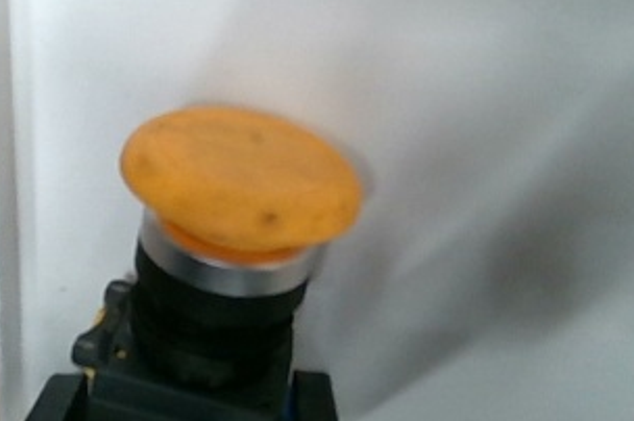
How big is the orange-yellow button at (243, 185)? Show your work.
Real span ≈ 4.1 cm
Endpoints: (122, 158), (358, 212)
Span in the image = √((358 - 122)² + (212 - 158)²) = 242 px
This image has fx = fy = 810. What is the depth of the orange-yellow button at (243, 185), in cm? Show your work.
Depth = focal length × real span / span in the image = 810 × 4.1 / 242 = 13.7 cm
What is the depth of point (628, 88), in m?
0.14
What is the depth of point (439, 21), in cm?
14.3
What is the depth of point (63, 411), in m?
0.14
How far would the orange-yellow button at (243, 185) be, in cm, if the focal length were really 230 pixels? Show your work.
Depth = focal length × real span / span in the image = 230 × 4.1 / 242 = 3.9 cm
